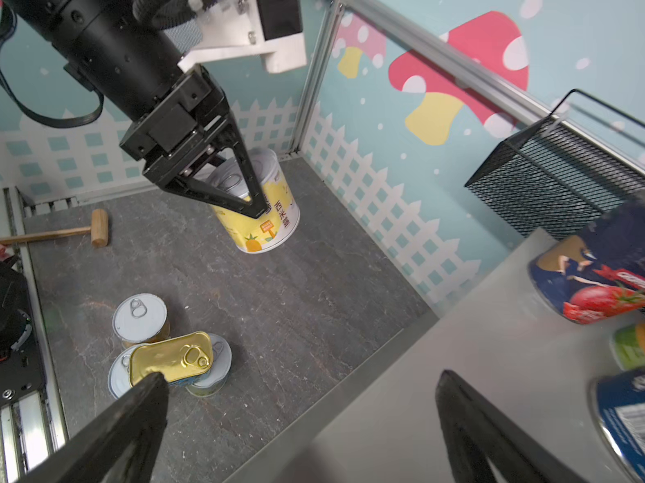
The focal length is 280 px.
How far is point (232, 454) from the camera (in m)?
0.41
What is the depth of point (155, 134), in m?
0.17
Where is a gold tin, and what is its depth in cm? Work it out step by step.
Pixel: (181, 356)
Edges: (165, 340), (175, 381)
Size in pixels = √((175 − 165)² + (381 − 340)²) = 42 px
Actual size ≈ 5.3 cm
Distance = focal length × actual size / size in pixels = 280 × 5.3 / 42 = 35.3 cm
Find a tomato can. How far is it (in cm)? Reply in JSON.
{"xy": [628, 262], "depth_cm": 22.4}
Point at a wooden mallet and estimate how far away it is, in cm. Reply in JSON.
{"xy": [99, 225], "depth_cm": 54.6}
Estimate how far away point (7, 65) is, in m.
0.44
